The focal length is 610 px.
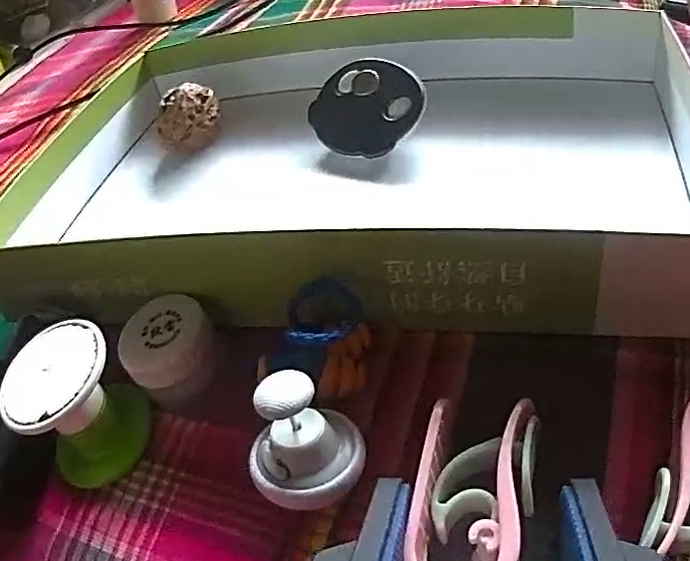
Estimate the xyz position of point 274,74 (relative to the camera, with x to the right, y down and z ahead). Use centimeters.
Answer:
(-3.6, -9.6, 27.7)

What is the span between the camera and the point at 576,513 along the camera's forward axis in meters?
0.095

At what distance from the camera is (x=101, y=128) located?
0.847 ft

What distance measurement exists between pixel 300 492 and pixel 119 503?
0.185ft

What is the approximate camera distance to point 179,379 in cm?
15.5

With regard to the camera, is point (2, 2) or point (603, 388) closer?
point (603, 388)

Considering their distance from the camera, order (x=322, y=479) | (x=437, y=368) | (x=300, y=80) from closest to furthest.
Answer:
1. (x=322, y=479)
2. (x=437, y=368)
3. (x=300, y=80)

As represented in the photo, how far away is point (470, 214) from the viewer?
0.191 meters

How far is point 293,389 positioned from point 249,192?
123 mm

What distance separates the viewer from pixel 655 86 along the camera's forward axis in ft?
0.738

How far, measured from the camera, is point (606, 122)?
0.213 metres

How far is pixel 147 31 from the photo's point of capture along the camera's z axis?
0.434 meters

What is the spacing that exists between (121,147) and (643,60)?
234mm

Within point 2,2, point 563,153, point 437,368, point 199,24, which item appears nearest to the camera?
point 437,368

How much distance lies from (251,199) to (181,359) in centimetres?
8.5

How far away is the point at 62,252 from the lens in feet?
0.559

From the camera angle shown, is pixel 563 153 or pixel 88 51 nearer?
pixel 563 153

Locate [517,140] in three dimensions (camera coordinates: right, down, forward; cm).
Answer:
(6.1, -5.3, 21.6)

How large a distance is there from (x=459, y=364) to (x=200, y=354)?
0.222 ft

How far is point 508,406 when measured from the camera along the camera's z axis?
0.459 ft

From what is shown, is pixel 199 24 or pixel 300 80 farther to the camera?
pixel 199 24

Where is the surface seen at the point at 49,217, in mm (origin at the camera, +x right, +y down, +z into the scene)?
(-122, -27, 230)

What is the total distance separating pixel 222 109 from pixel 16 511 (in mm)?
200
